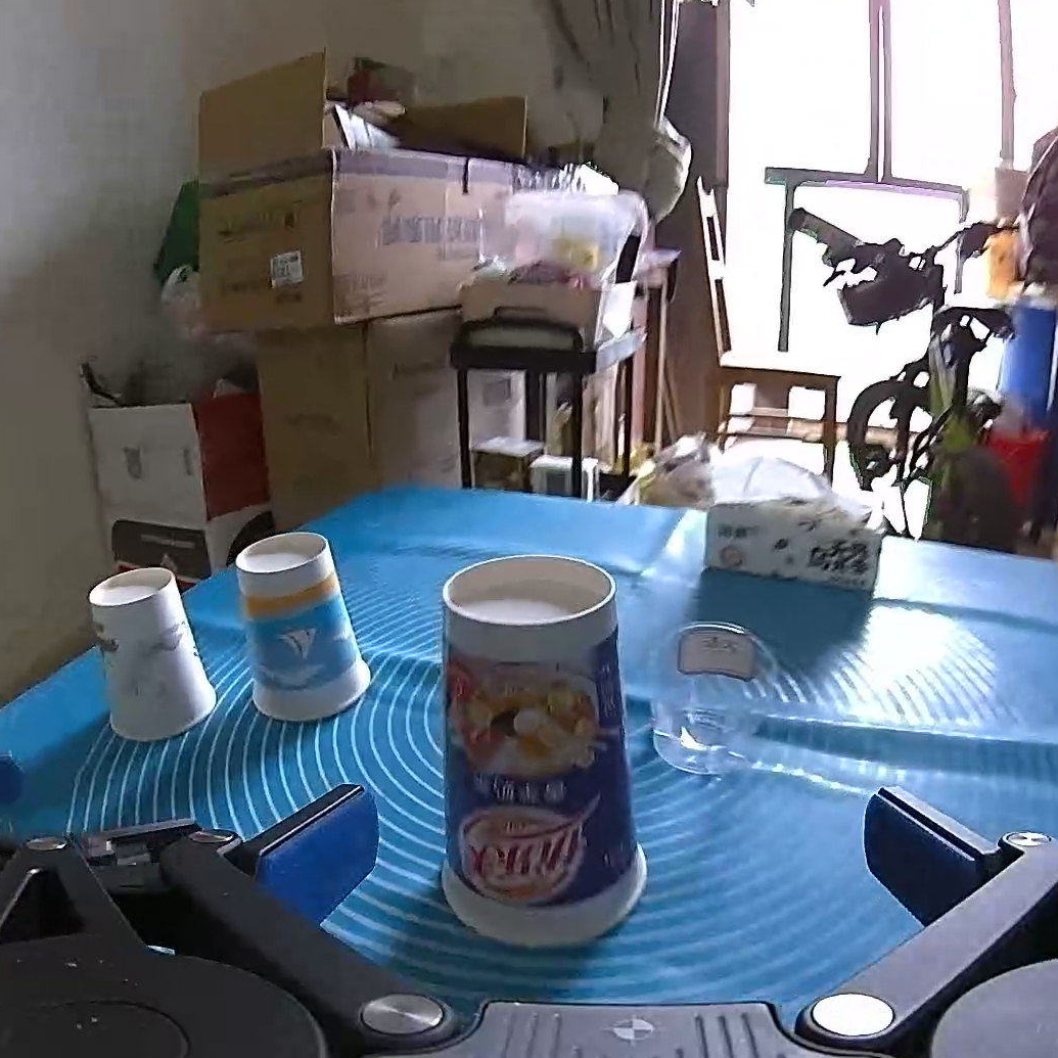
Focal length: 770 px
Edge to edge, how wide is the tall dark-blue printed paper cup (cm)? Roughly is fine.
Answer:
Around 6 cm, I'd say.
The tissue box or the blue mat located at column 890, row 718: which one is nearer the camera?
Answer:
The blue mat, it seems.
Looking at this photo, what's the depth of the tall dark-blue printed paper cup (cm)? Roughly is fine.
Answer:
22 cm.
